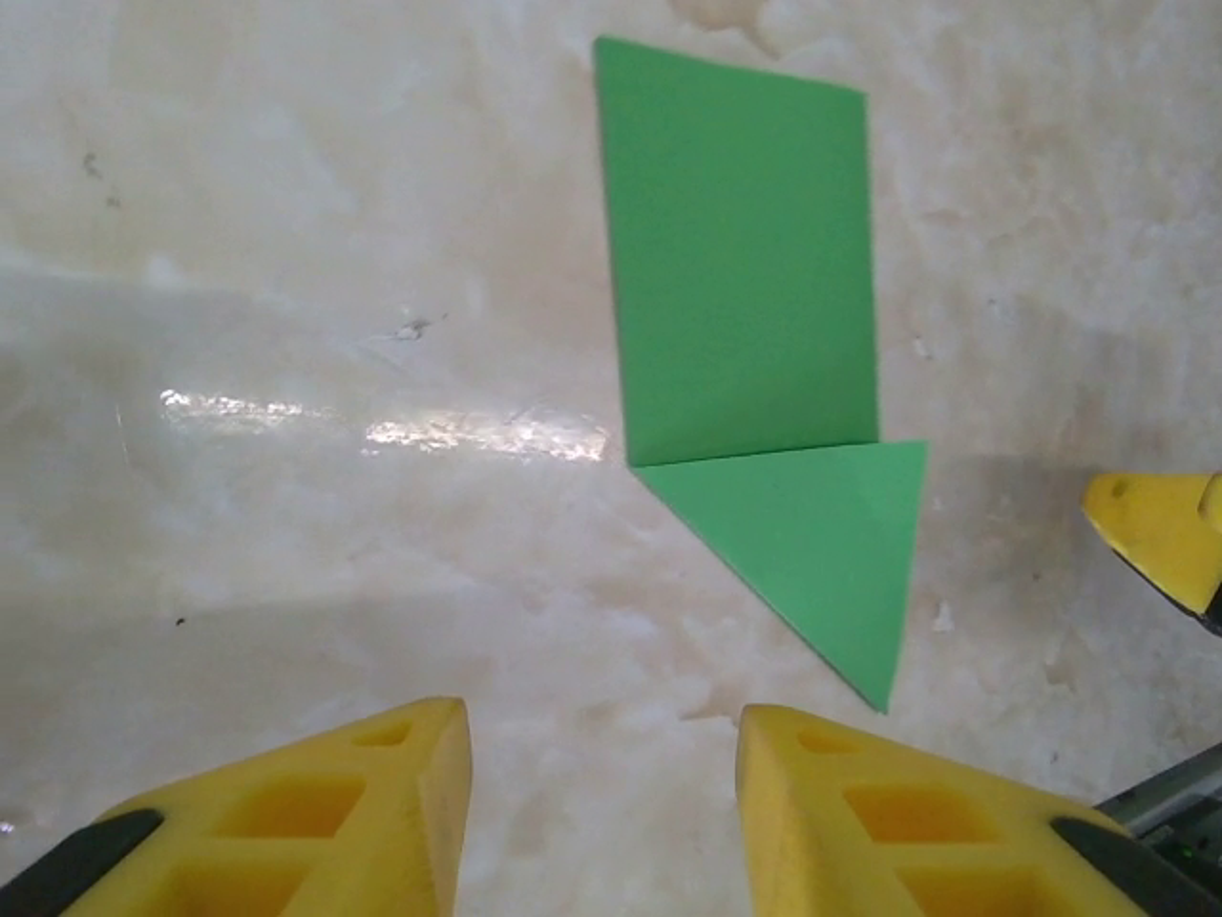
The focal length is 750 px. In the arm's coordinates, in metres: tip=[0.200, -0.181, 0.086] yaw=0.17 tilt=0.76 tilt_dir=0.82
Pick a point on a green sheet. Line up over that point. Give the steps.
Green sheet: at (736, 170)
Spot straight below the gripper: (387, 625)
Gap right in the image ≈ 0.094 m
Gap up in the image ≈ 0.110 m
Image right, in the arm's axes = (cos(yaw), sin(yaw)) = (cos(0.17), sin(0.17)) = (0.986, 0.169)
Image up, in the arm's axes = (-sin(yaw), cos(yaw)) = (-0.169, 0.986)
Move = gap right × image right + gap up × image up = 0.094 × (0.986, 0.169) + 0.110 × (-0.169, 0.986) = (0.074, 0.124) m
Target = tip + move = (0.200, -0.181) + (0.074, 0.124) = (0.274, -0.057) m
Length of the move = √(0.074² + 0.124²) = 0.144 m
Lined up already (within 0.02 m)? 0.144 ≥ 0.02, so no
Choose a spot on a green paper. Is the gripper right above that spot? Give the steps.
Green paper: at (812, 524)
Spot straight below the gripper: (387, 625)
Gap right in the image ≈ 0.128 m
Gap up in the image ≈ 0.014 m
Image right, in the arm's axes = (cos(yaw), sin(yaw)) = (cos(0.17), sin(0.17)) = (0.986, 0.169)
Image up, in the arm's axes = (-sin(yaw), cos(yaw)) = (-0.169, 0.986)
Move = gap right × image right + gap up × image up = 0.128 × (0.986, 0.169) + 0.014 × (-0.169, 0.986) = (0.124, 0.035) m
Target = tip + move = (0.200, -0.181) + (0.124, 0.035) = (0.324, -0.146) m
Length of the move = √(0.124² + 0.035²) = 0.129 m
Lined up (within 0.02 m)? 0.129 ≥ 0.02, so no
